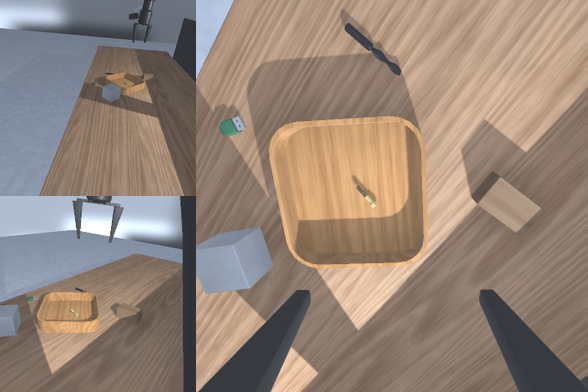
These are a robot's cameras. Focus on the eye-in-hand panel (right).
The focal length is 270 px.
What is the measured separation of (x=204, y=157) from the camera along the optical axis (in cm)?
33.8

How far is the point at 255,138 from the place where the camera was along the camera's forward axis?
0.327 metres

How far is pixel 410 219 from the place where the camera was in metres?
0.333

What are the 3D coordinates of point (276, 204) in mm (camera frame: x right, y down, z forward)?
(-147, 12, 346)

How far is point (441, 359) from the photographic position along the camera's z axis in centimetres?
38.7

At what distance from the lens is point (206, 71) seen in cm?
31.3

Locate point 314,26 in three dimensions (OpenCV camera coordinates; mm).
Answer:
(-80, -175, 293)

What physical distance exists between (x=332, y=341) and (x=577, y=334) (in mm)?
355

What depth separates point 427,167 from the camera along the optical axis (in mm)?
318

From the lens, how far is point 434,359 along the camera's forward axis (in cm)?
38.8

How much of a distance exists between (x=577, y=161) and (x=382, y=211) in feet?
0.771

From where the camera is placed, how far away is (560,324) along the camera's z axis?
35.6 centimetres

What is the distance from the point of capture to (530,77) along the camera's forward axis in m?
0.287

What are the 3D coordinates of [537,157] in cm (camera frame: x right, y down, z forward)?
(16.7, -4.3, 30.5)

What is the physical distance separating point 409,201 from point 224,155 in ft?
0.760
